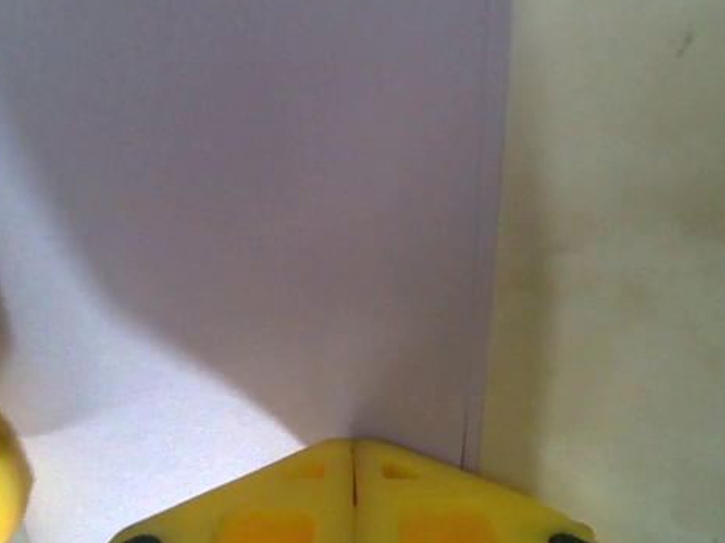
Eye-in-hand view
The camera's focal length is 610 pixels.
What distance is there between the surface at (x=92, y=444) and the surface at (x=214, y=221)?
9.2 cm
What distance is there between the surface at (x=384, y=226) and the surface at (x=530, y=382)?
2.5 cm
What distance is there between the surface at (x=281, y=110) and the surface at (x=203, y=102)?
1.6 cm
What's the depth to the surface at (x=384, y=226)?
7.6 cm
